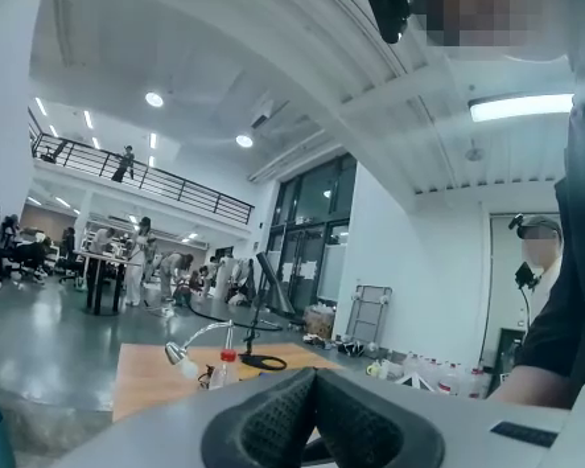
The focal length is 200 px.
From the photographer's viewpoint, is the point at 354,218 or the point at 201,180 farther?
the point at 201,180

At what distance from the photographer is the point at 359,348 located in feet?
8.38

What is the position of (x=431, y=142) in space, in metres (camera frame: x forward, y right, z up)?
(1.875, 1.484, 1.083)

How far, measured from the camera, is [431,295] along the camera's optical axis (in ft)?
7.58

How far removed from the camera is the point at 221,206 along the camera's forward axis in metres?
5.97

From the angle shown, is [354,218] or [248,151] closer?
[354,218]

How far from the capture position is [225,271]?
545.5cm

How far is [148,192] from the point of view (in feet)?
15.76

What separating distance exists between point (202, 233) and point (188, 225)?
0.52 meters

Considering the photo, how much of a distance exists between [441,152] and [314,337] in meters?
3.15

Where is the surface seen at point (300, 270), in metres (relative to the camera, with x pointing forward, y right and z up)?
(4.843, 0.189, -0.890)

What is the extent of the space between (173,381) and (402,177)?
3.09 meters

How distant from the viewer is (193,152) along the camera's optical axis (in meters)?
5.71

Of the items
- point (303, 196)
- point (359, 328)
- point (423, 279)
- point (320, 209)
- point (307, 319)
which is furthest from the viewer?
point (303, 196)

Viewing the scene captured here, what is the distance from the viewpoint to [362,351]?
2.52 m

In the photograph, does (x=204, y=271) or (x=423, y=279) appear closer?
(x=423, y=279)

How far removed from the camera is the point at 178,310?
3249 millimetres

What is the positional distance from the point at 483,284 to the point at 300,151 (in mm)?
4929

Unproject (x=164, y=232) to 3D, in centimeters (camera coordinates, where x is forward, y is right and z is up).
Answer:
(577.0, -395.6, 17.6)

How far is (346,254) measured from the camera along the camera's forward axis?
3.62m

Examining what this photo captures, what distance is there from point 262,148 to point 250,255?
312.1 centimetres

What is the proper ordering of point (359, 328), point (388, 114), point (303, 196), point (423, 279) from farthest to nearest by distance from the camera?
point (303, 196) → point (359, 328) → point (423, 279) → point (388, 114)

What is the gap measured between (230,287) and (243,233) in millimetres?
1708
